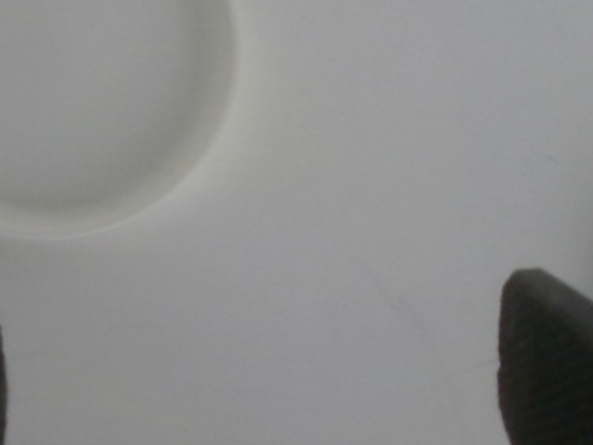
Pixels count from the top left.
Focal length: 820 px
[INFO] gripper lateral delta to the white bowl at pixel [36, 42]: 0.098 m left
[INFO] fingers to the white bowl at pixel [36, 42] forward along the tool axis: 0.280 m
